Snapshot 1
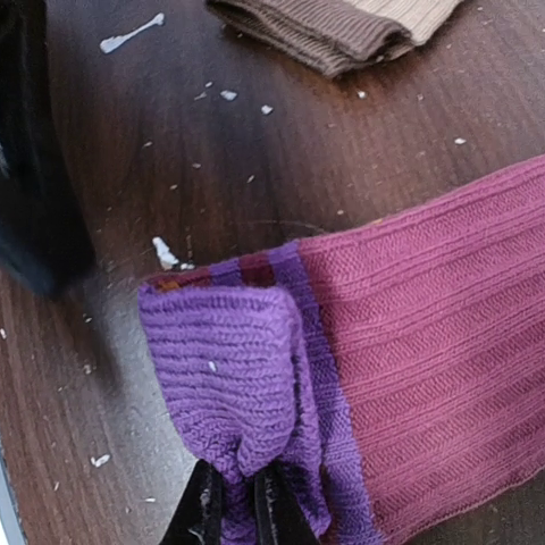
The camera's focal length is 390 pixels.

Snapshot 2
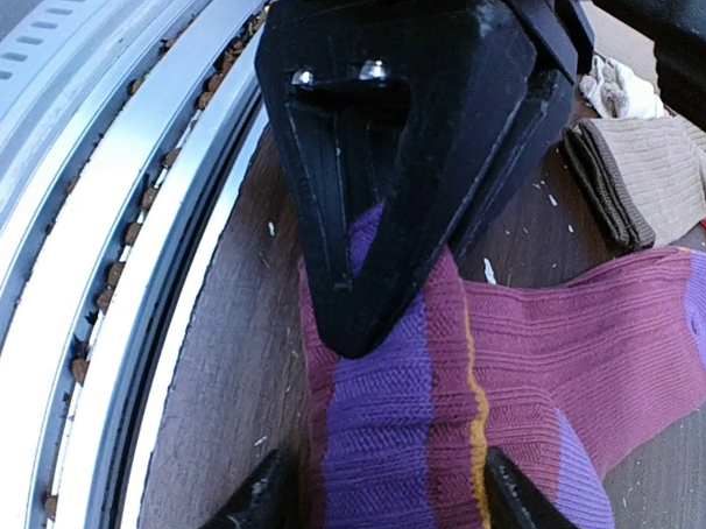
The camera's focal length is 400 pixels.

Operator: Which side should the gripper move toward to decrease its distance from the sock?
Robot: right
